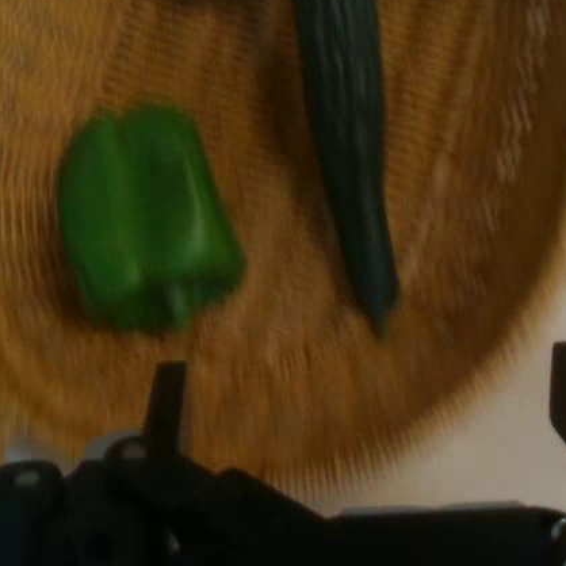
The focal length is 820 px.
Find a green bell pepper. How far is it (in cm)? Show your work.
Position in the image: (144, 233)
Edges: (105, 115), (180, 327)
Span in pixels = sqrt((180 - 105)^2 + (327 - 115)^2) = 225 px
Real span: about 9.3 cm
Depth = focal length * real span / span in pixels = 820 * 9.3 / 225 = 33.9 cm
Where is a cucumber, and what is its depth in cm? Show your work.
Position in the image: (341, 106)
Edges: (313, 127), (385, 116)
Span in pixels = sqrt((385 - 313)^2 + (127 - 116)^2) = 73 px
Real span: about 2.9 cm
Depth = focal length * real span / span in pixels = 820 * 2.9 / 73 = 32.6 cm
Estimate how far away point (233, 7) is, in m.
0.386
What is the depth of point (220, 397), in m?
0.343
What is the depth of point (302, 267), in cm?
35.3
